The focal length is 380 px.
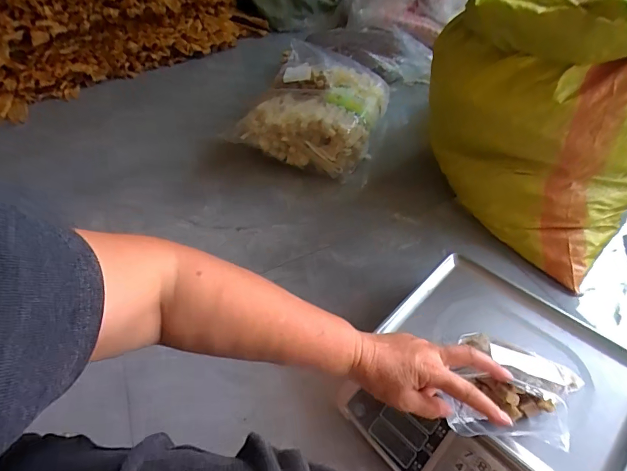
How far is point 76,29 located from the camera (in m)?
1.487

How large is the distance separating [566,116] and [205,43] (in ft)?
4.863

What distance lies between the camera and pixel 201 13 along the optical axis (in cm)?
171.5

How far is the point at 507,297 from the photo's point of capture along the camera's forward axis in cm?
63.8

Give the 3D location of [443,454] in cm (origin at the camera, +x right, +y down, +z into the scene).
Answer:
(18.1, 30.5, 53.4)

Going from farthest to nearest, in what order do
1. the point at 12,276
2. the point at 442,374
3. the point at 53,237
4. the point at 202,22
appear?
the point at 202,22 > the point at 442,374 > the point at 53,237 > the point at 12,276

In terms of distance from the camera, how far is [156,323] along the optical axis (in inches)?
12.41

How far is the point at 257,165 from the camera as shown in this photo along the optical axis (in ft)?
3.488

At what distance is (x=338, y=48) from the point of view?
135.6 cm

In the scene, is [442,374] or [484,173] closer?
[442,374]

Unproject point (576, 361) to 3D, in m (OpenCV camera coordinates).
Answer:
(0.384, 0.184, 0.556)

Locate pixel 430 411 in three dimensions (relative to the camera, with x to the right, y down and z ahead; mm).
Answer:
(117, 176, 383)

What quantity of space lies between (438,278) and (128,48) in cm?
159.5

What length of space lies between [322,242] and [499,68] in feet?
1.623

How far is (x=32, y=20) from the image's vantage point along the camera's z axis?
4.631 ft

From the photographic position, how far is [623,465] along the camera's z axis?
466 mm

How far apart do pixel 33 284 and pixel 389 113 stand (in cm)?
133.1

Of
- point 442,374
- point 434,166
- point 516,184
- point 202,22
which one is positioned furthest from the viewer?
point 202,22

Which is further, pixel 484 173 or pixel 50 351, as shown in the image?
pixel 484 173

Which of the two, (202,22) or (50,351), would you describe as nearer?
(50,351)

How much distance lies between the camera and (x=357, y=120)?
1001 millimetres

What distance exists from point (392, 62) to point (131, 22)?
110.3cm

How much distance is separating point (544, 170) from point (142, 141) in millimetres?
1215
